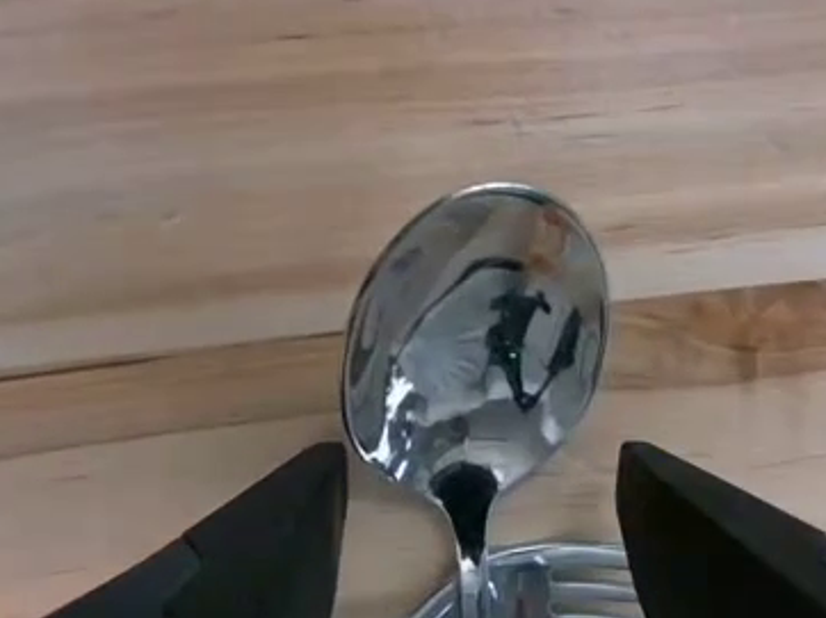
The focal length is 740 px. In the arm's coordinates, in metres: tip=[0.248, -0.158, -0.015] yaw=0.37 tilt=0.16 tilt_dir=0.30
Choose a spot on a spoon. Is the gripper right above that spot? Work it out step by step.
Spoon: at (478, 318)
Spot straight below the gripper: (487, 476)
Gap right in the picture ≈ -0.002 m
Gap up in the picture ≈ 0.024 m
Picture right, in the arm's axes = (cos(yaw), sin(yaw)) = (cos(0.37), sin(0.37)) = (0.932, 0.362)
Picture up, in the arm's axes = (-sin(yaw), cos(yaw)) = (-0.362, 0.932)
Move = gap right × picture right + gap up × picture up = -0.002 × (0.932, 0.362) + 0.024 × (-0.362, 0.932) = (-0.011, 0.022) m
New position = tip + move = (0.248, -0.158) + (-0.011, 0.022) = (0.237, -0.136) m
Length of the move = √((-0.011)² + 0.022²) = 0.025 m
Lined up (within 0.02 m)? 0.025 ≥ 0.02, so no
